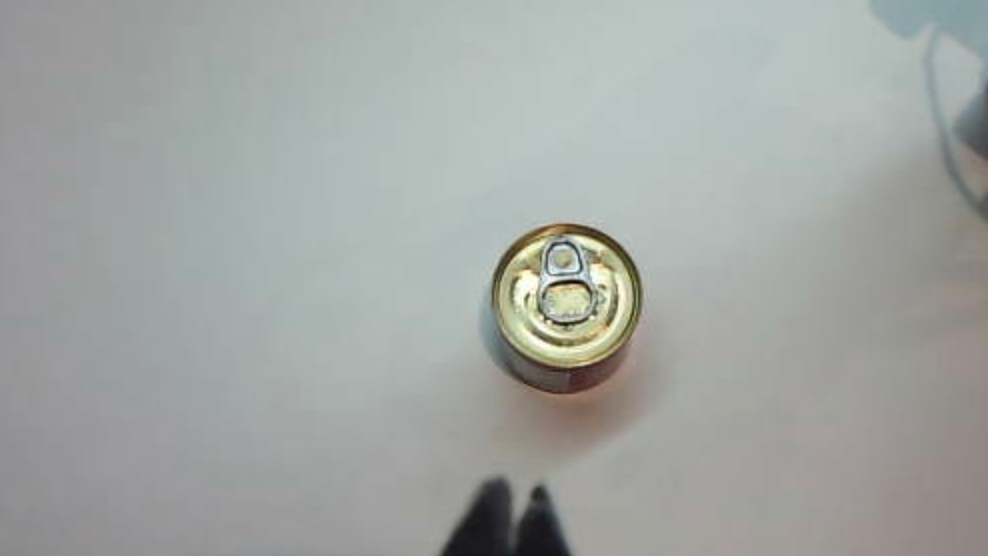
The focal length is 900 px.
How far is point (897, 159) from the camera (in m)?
0.401
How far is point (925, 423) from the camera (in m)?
0.346
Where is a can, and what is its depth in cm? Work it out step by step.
Location: (563, 285)
Opposite edges: (493, 309), (641, 309)
Size in the image = 641 - 493 = 148 px
Physical size ~ 4.7 cm
Depth = focal length * physical size / size in the image = 900 * 4.7 / 148 = 28.6 cm
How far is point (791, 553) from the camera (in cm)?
32.0
